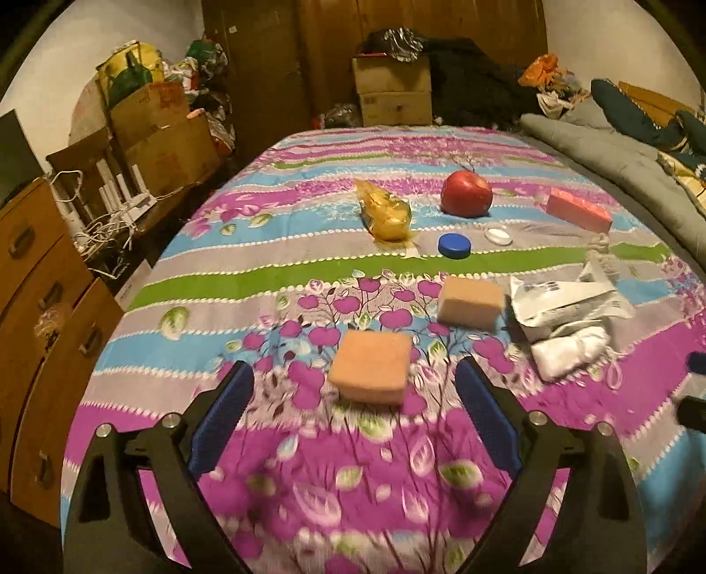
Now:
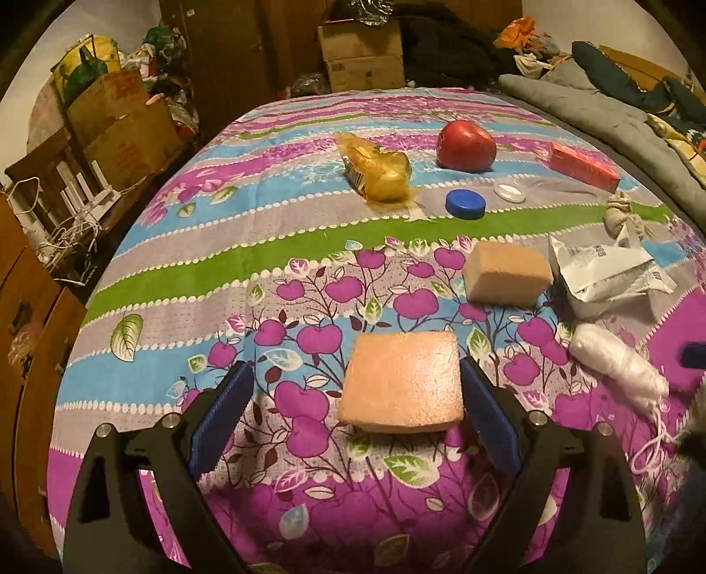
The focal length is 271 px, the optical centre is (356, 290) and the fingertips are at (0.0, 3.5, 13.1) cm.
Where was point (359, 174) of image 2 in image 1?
[370, 217]
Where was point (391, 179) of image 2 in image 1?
[394, 223]
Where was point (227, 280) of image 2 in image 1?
[261, 289]
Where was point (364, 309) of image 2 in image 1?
[358, 319]
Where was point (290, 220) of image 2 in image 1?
[313, 249]
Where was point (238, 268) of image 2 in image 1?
[270, 282]
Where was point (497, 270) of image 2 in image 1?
[457, 298]
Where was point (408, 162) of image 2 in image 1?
[410, 210]
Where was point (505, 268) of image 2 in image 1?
[463, 298]
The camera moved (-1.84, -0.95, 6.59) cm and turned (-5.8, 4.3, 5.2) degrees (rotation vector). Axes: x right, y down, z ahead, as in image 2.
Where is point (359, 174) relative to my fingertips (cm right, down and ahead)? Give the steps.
In image 1: (370, 217)
Lens distortion: small
Corrected for the turn = (370, 217) rotated by (5.8, -4.3, -5.2) degrees = (342, 187)
Parallax in x = 342 - 359 = -17 px
Pixels from centre = 342 - 356 = -14 px
Depth = (focal length · move right - pixels from centre · move ahead) / parallax = (271 · (-1.84) - (-14) · 6.59) / (-17) = (-498.64 - (-92.26)) / (-17) = -406.38 / (-17) = 23.9 cm
Right of the camera ≈ 0.3 cm
Down from the camera ≈ -11.0 cm
From the fingertips = (right, down, depth) - fingertips = (0.3, -11.0, 23.9) - (0.0, 3.5, 13.1) = (0.3, -14.5, 10.8) cm
If I closed now, would that point be between the fingertips? no
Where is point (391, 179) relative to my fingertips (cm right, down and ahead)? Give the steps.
In image 1: (394, 223)
Lens distortion: small
Corrected for the turn = (394, 223) rotated by (5.8, -4.3, -5.2) degrees = (367, 191)
Parallax in x = 367 - 391 = -24 px
Pixels from centre = 367 - 356 = 11 px
Depth = (focal length · move right - pixels from centre · move ahead) / parallax = (271 · (-1.84) - 11 · 6.59) / (-24) = (-498.64 - 72.49) / (-24) = -571.13 / (-24) = 23.8 cm
Right of the camera ≈ 3.3 cm
Down from the camera ≈ -10.5 cm
From the fingertips = (right, down, depth) - fingertips = (3.3, -10.5, 23.8) - (0.0, 3.5, 13.1) = (3.3, -14.0, 10.7) cm
If I closed now, would that point be between the fingertips? no
